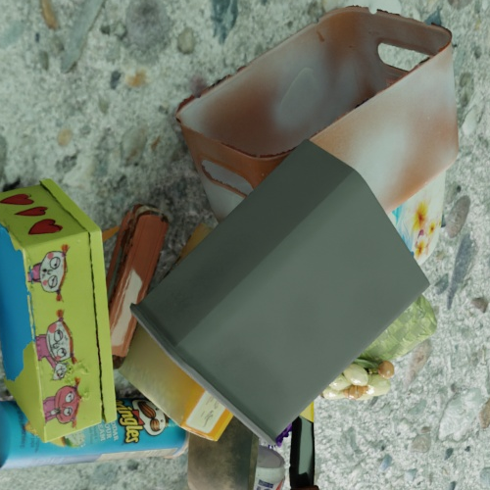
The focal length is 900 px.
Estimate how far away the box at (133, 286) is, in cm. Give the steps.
Endpoints: (159, 210), (113, 366)
Actual size ≈ 17.3 cm
Size in pixels = √((159 - 113)² + (366 - 210)²) = 163 px
Depth = focal length · actual size / size in pixels = 900 · 17.3 / 163 = 95.5 cm
